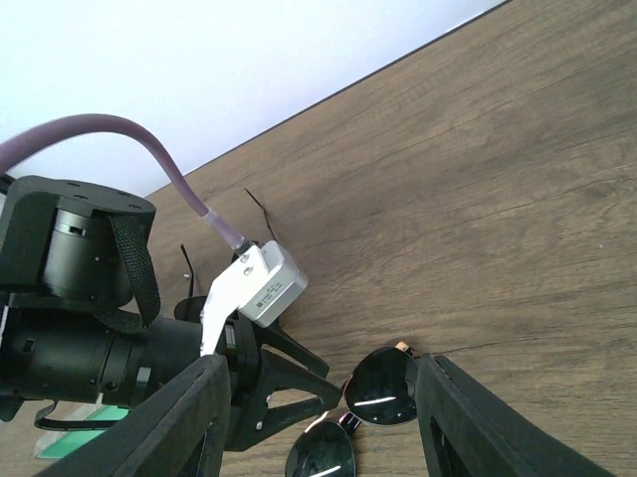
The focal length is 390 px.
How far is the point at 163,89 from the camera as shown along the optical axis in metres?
0.611

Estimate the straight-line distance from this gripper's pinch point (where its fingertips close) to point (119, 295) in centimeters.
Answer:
16.3

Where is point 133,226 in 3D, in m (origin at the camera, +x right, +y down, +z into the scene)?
(-0.097, -0.007, 0.206)

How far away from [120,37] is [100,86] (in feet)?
0.341

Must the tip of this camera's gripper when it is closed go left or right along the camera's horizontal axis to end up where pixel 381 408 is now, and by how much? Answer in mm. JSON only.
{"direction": "right", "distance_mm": 45}

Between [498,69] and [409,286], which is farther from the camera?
[498,69]

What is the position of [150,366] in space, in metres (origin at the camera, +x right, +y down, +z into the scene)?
(-0.097, 0.075, 0.225)

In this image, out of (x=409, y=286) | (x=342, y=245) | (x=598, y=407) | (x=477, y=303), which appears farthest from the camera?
(x=342, y=245)

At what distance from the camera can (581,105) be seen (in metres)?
0.335

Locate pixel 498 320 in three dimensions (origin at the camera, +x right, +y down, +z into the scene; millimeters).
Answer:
(133, 60, 283)

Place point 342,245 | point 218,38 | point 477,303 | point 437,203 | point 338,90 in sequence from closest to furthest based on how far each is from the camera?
1. point 477,303
2. point 437,203
3. point 342,245
4. point 218,38
5. point 338,90

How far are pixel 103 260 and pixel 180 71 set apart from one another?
472mm

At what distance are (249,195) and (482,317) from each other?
372 mm

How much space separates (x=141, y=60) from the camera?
569mm

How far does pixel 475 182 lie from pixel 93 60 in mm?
566

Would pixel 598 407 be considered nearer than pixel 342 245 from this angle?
Yes

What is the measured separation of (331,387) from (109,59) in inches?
22.40

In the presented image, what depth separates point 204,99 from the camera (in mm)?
625

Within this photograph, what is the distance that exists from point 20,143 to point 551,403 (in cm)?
30.7

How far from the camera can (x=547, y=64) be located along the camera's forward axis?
0.379 m

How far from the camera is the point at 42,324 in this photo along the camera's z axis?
20.7 centimetres

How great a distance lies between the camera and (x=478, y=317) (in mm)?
293

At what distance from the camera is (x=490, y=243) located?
1.042 ft

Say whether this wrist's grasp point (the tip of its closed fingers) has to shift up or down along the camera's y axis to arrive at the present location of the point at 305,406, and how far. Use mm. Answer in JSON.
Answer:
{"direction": "down", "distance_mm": 84}

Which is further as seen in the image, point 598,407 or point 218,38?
point 218,38

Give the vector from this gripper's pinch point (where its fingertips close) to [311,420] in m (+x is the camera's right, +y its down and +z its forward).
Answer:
(-0.006, 0.119, 0.230)

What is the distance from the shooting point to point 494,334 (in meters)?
0.280
